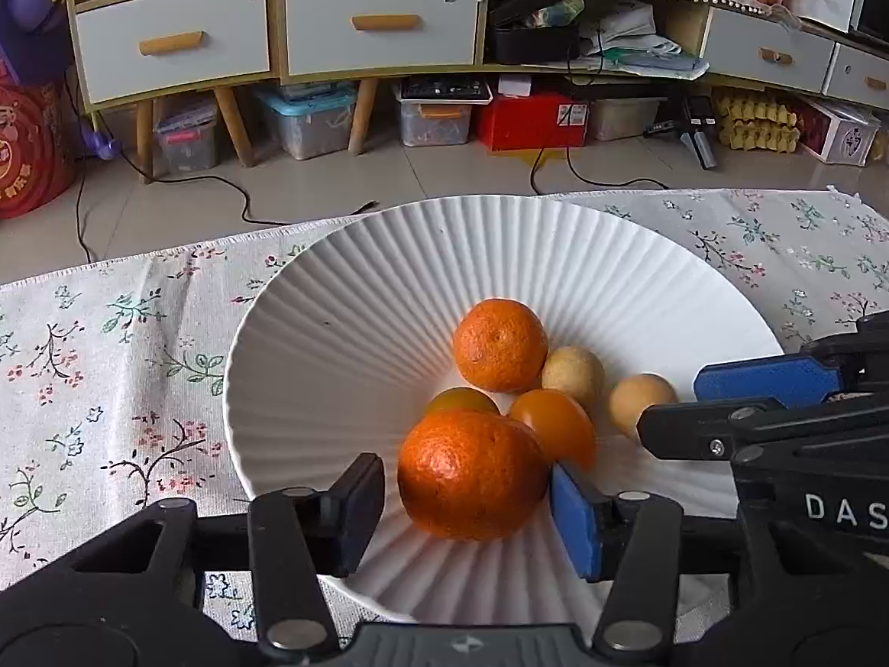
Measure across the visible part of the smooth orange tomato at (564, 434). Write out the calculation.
Physical size ≈ 3.4 cm
Edge pixels: (528, 392), (592, 466)
Apparent size = √((592 − 528)² + (466 − 392)²) = 98 px
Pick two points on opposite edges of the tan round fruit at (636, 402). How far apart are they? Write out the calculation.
Physical size ≈ 2.3 cm
Edge pixels: (616, 425), (661, 377)
Apparent size = √((661 − 616)² + (425 − 377)²) = 66 px
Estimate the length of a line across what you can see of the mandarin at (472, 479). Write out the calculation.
Physical size ≈ 3.4 cm
Edge pixels: (468, 538), (477, 412)
Apparent size = √((477 − 468)² + (538 − 412)²) = 126 px
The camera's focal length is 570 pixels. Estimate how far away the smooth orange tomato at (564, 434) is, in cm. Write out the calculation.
Distance = focal length × physical size ÷ apparent size = 570 × 3.4 ÷ 98 = 19.8 cm
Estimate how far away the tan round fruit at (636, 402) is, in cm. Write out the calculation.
Distance = focal length × physical size ÷ apparent size = 570 × 2.3 ÷ 66 = 19.9 cm
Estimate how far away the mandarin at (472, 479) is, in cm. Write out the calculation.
Distance = focal length × physical size ÷ apparent size = 570 × 3.4 ÷ 126 = 15.4 cm
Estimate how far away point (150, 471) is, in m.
0.191
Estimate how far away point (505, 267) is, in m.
0.265
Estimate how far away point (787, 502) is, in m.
0.101
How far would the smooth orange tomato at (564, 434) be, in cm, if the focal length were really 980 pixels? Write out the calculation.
Distance = focal length × physical size ÷ apparent size = 980 × 3.4 ÷ 98 = 34.0 cm
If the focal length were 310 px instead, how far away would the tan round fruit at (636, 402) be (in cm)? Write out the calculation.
Distance = focal length × physical size ÷ apparent size = 310 × 2.3 ÷ 66 = 10.8 cm
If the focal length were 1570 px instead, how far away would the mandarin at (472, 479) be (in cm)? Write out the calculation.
Distance = focal length × physical size ÷ apparent size = 1570 × 3.4 ÷ 126 = 42.4 cm
